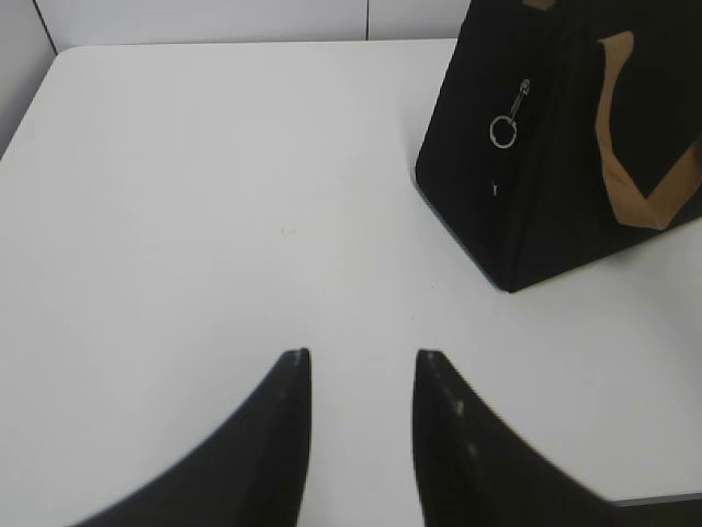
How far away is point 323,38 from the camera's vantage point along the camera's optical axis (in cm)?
62.6

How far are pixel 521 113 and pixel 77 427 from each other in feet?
1.161

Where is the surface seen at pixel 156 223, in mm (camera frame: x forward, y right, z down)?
(464, -167, -19)

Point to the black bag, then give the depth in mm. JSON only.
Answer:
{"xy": [548, 142], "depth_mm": 350}

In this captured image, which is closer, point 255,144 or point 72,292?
point 72,292

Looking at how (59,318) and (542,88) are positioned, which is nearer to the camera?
(542,88)

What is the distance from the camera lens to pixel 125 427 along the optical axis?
13.85 inches

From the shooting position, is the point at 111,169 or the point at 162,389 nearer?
the point at 162,389

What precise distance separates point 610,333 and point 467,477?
0.394m

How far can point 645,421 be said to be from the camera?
37.2 centimetres

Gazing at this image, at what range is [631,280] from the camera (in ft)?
1.492

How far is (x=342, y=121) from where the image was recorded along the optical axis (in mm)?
568

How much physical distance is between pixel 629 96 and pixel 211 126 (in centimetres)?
38.1

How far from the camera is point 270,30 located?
0.611 m

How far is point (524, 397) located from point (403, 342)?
3.65 inches

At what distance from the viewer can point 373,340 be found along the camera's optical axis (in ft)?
1.328

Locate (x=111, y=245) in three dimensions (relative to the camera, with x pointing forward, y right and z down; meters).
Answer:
(0.446, -0.197, 0.000)

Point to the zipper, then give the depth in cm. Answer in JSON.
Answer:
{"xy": [505, 130], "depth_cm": 37.9}

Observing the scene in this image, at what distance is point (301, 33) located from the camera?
0.617 metres
